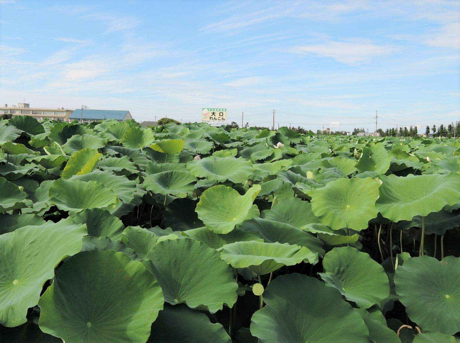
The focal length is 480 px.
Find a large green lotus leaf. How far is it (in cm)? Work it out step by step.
Location: (265, 255)
Opposite edges: (221, 255), (316, 255)
Apparent span = 316 - 221 = 95 px
Physical span ≈ 45.4 cm
Depth = focal length * physical span / apparent span = 480 * 45.4 / 95 = 229.4 cm
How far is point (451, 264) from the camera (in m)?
2.579
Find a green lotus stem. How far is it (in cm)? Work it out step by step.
Location: (391, 246)
Opposite edges: (391, 222), (393, 272)
Apparent span = sqrt((393 - 391)^2 + (272 - 222)^2) = 50 px
Physical span ≈ 31.3 cm
Depth = focal length * physical span / apparent span = 480 * 31.3 / 50 = 300.5 cm
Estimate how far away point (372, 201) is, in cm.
285.0
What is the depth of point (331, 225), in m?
2.823
